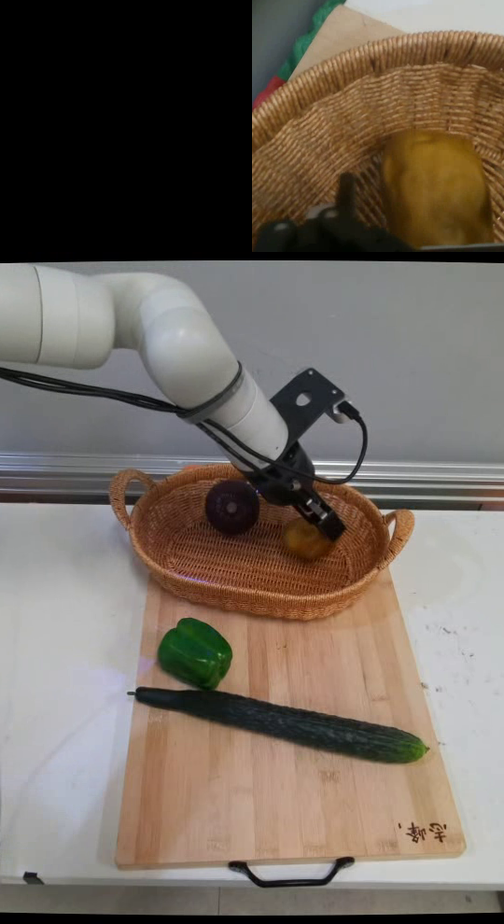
Input: depth of the basket wall at (282, 157)
Output: 22.9 cm.
Input: depth of pixel (371, 194)
Output: 25.6 cm.
Input: depth of pixel (307, 105)
Output: 22.4 cm.
Input: depth of pixel (427, 6)
Output: 30.6 cm.
Input: depth of pixel (438, 58)
Output: 23.0 cm.
Input: depth of pixel (345, 62)
Output: 21.8 cm.
Input: What distance is pixel (464, 33) from the camera at?
Output: 22.0 cm.
